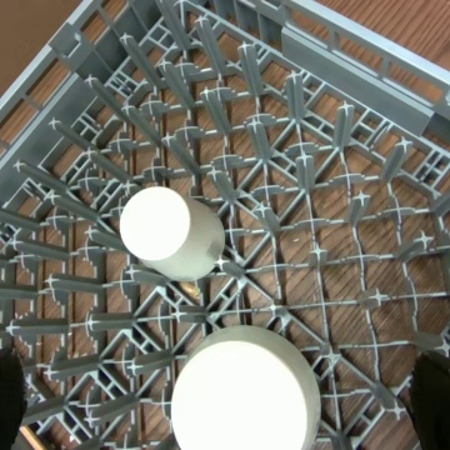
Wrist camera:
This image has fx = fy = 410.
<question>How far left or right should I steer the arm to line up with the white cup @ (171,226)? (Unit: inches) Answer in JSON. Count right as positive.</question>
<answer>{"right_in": -1.4}</answer>
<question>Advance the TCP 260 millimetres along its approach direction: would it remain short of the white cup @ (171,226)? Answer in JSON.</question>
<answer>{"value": false}</answer>
